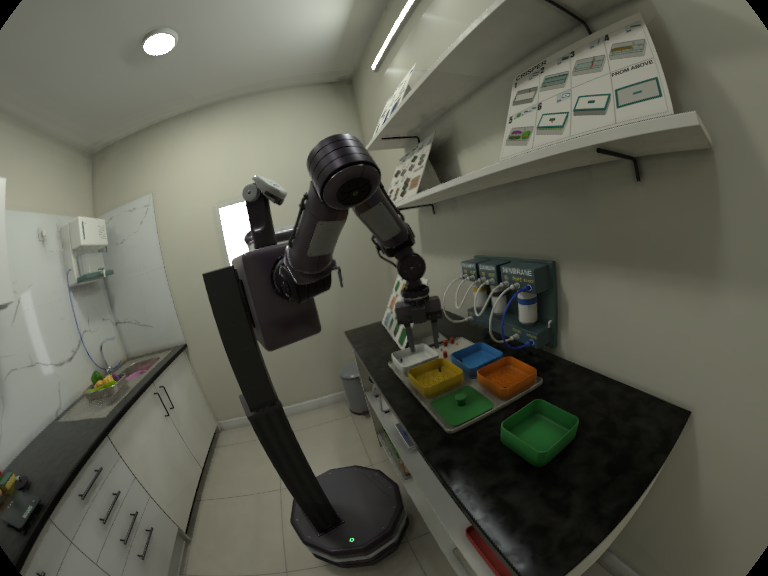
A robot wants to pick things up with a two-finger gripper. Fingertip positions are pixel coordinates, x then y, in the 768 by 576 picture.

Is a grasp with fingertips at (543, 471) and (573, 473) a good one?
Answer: No

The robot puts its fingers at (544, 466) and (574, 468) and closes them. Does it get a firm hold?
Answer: No

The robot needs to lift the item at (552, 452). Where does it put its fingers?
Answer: [[547, 446], [575, 447]]

